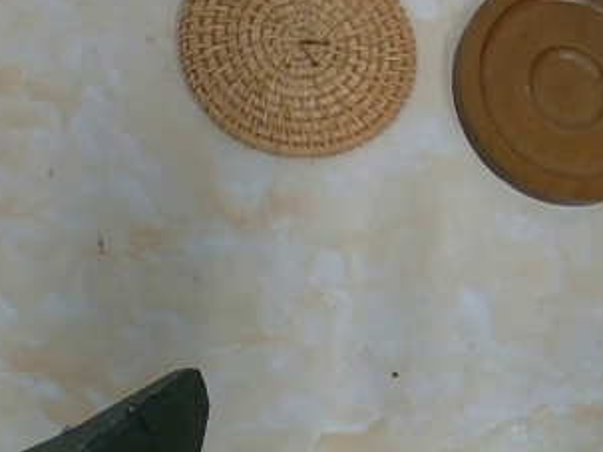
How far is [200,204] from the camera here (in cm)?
32.7

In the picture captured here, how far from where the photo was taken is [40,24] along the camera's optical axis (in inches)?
13.28

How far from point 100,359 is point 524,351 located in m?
0.17

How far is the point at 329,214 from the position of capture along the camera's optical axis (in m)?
0.33

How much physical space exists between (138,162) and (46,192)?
0.119ft

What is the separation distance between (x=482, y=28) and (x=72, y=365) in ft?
0.73

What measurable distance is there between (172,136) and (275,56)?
54 millimetres

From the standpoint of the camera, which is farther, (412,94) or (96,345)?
(412,94)

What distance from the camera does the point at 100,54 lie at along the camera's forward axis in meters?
0.34

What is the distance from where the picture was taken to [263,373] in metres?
0.32

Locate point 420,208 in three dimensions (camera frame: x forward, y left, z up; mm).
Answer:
(336, -52, 8)

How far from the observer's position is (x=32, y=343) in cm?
31.0

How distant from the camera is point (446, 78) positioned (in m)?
0.35

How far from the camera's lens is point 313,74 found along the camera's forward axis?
33.9 cm

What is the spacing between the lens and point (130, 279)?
31.8 centimetres

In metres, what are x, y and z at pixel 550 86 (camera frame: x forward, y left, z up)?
(0.348, -0.114, 0.064)

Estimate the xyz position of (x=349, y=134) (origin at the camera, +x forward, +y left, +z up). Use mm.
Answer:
(335, -21, 38)

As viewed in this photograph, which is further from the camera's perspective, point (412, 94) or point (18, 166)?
point (412, 94)

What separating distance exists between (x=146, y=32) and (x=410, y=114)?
115mm

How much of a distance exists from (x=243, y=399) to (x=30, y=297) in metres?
0.09
